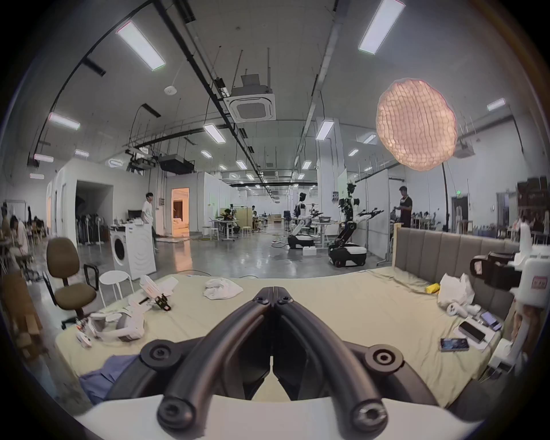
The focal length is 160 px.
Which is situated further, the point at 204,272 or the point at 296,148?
the point at 296,148

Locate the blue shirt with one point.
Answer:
(101, 378)

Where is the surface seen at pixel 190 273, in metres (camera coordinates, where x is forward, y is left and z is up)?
(2.424, 1.429, -0.906)

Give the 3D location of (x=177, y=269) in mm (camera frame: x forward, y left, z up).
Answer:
(2588, 1814, -914)

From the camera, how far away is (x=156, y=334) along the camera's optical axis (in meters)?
0.438

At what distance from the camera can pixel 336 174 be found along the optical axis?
19.855ft

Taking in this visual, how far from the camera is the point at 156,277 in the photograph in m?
2.087

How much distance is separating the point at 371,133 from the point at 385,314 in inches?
329.07

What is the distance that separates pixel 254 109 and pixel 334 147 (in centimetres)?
431.0

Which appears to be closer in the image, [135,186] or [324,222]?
[324,222]

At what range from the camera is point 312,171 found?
7.736 m

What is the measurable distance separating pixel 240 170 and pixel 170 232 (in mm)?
4613

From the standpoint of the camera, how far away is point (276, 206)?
776.8 centimetres

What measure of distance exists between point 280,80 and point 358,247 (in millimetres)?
5039

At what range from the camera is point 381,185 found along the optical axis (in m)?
2.696

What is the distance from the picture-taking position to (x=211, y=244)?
515.2 centimetres

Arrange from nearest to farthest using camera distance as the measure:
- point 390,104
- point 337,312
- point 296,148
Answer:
1. point 337,312
2. point 390,104
3. point 296,148

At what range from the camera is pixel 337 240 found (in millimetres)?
2875
